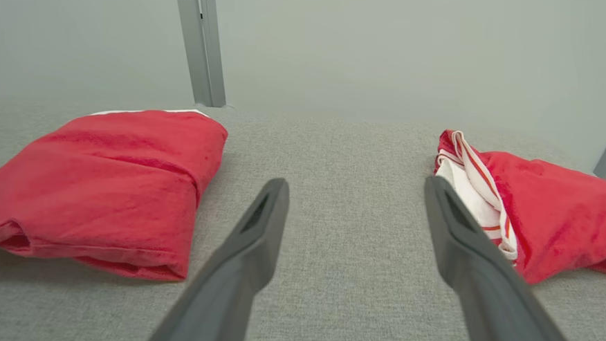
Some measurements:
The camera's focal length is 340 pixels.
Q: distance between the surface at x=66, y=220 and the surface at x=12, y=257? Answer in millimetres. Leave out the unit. 82
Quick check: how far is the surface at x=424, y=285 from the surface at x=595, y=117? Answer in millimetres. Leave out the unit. 782
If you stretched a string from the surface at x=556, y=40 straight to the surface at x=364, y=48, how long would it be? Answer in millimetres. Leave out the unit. 398
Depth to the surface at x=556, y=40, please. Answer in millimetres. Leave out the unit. 632
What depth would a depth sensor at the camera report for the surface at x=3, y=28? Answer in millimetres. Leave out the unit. 781
